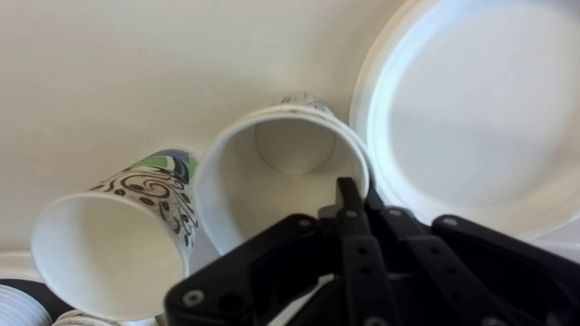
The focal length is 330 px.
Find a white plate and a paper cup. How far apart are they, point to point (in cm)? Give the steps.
White plate: pixel (466, 112), depth ~ 26.0 cm
Paper cup: pixel (277, 159), depth ~ 25.7 cm
Gap in the image plane ~ 15.2 cm
Depth gap = 26.0 - 25.7 = 0.3 cm
Total distance = sqrt(gap in the image plane**2 + depth gap**2) = sqrt(15.2**2 + 0.3**2) = 15.2 cm
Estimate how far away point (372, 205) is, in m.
0.140
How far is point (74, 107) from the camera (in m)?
0.269
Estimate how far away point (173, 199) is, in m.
0.203
